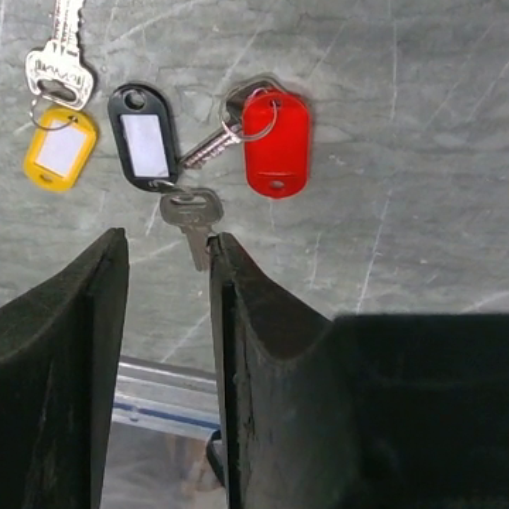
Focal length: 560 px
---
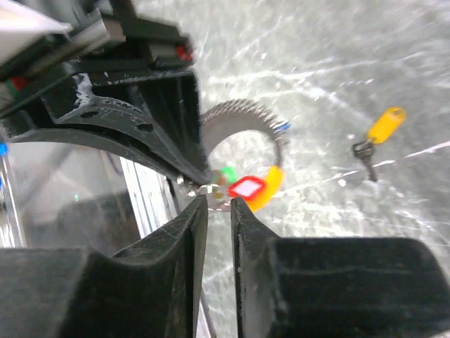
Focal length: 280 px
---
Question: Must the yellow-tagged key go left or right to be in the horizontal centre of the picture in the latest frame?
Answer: Left

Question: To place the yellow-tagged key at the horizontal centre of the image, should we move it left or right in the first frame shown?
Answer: Right

